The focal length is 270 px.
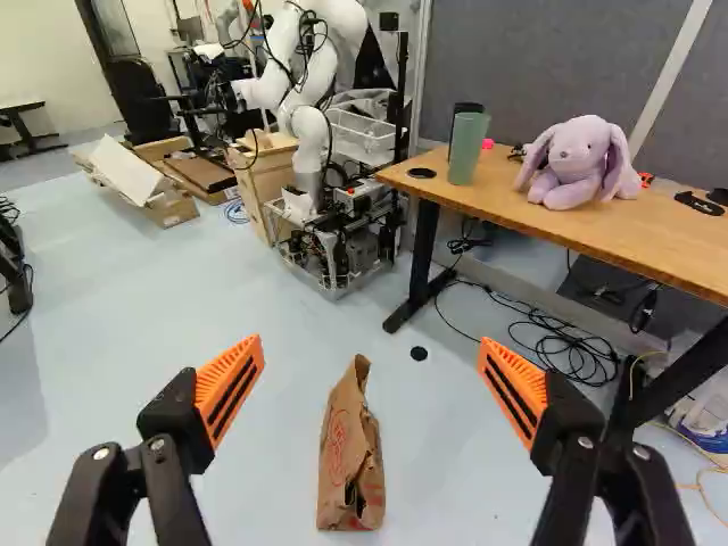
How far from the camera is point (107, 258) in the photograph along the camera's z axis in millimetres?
1655

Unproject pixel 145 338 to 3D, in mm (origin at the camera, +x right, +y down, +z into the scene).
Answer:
(-1027, 247, 1211)

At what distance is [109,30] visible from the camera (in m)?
2.909

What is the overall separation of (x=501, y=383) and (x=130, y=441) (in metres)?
1.246

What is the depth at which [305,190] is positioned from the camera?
3.693 feet

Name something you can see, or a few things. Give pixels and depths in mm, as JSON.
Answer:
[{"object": "floor", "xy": [149, 296], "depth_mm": 1415}, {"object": "bag", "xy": [350, 461], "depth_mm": 609}]

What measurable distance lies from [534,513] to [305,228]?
48.34 inches

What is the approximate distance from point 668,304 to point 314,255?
156.1cm

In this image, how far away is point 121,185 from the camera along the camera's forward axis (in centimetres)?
183.0

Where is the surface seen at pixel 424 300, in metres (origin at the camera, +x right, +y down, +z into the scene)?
(0.255, 0.084, 1.338)

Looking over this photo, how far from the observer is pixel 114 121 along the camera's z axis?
454.7 cm

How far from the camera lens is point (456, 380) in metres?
1.065

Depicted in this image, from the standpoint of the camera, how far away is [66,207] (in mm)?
2209

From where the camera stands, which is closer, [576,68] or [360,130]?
[576,68]

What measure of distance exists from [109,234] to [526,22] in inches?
102.52

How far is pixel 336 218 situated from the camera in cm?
119.8

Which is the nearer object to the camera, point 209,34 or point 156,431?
point 156,431

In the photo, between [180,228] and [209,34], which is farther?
[209,34]
